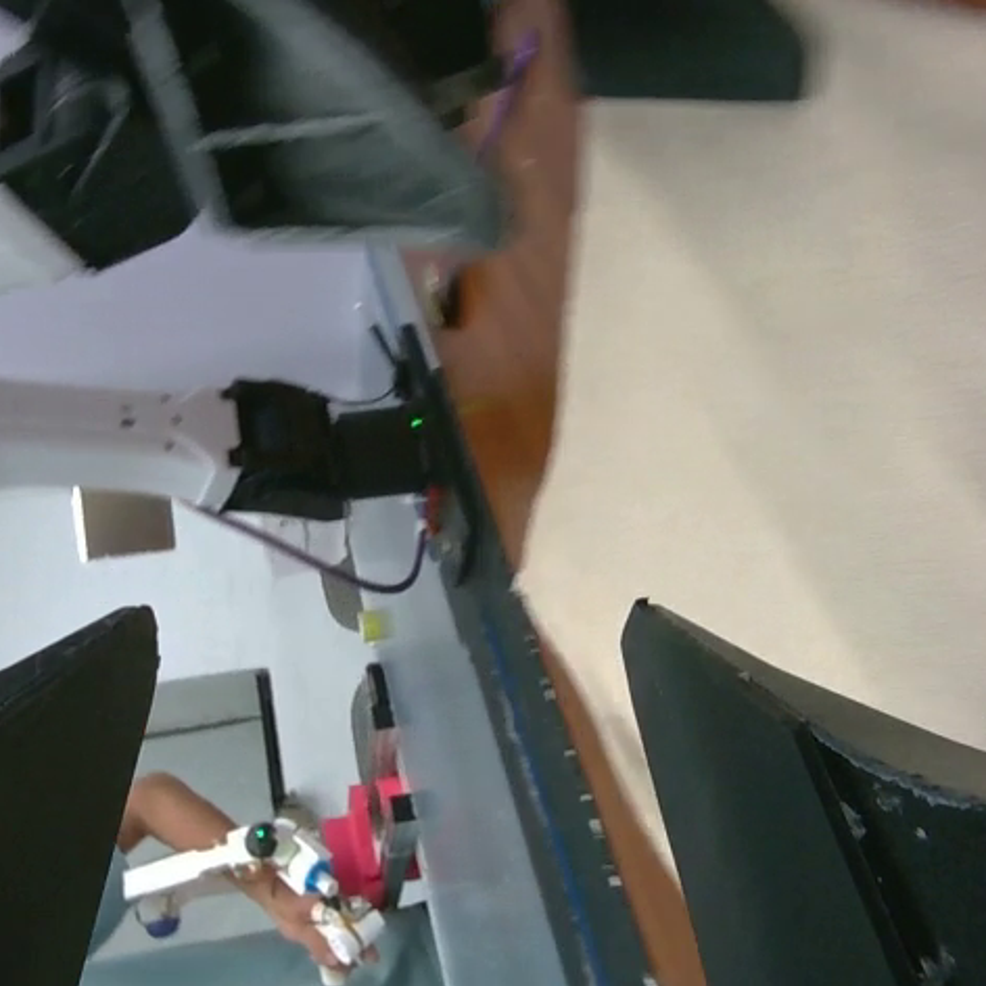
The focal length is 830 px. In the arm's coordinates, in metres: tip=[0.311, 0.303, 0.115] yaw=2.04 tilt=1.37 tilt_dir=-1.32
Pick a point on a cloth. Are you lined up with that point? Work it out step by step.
Cloth: pixel (801, 458)
Where the gripper would land if lowered vertically: (914, 536)
Error right in the picture ~ -0.037 m
Error up in the picture ~ -0.005 m, after correcting for the viewing angle (in raw pixels, the point is above the landing spot)
Picture right, in the arm's axes = (cos(yaw), sin(yaw)) = (cos(2.04), sin(2.04)) = (-0.452, 0.892)
Picture up, in the arm's axes = (-sin(yaw), cos(yaw)) = (-0.892, -0.452)
Move = error right * picture right + error up * picture up = -0.037 * (-0.452, 0.892) + (-0.005) * (-0.892, -0.452) = (0.021, -0.031) m
New position = tip + move = (0.311, 0.303) + (0.021, -0.031) = (0.332, 0.272) m
Length of the move = sqrt(0.021**2 + (-0.031)**2) = 0.037 m
Lined up (within 0.02 m)? 0.037 >= 0.02, so no
